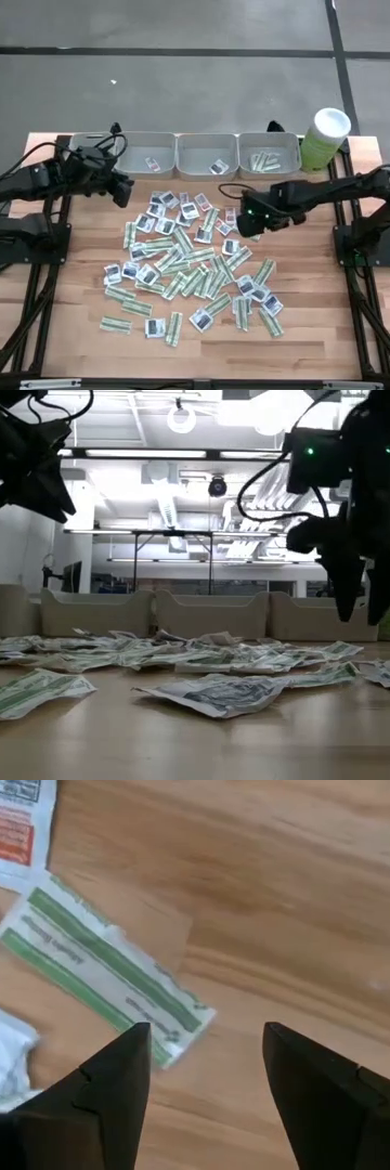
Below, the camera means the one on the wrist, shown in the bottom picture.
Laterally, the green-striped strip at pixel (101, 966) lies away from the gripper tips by 4.2 cm to the left.
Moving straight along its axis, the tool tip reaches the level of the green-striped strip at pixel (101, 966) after 3.7 cm.
